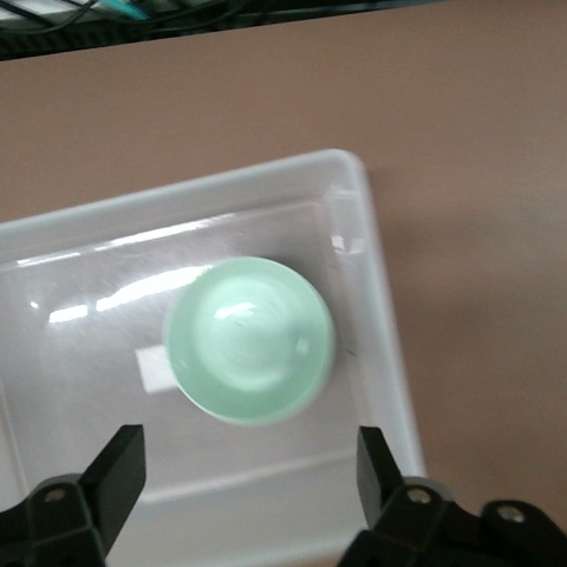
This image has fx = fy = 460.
Input: What's the offset between my fingertips and the bowl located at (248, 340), per axis of my own frame? (Unit: centimetres) Answer in JSON. Positive means right and up and forward.
Output: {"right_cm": -1, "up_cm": 0, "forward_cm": 21}
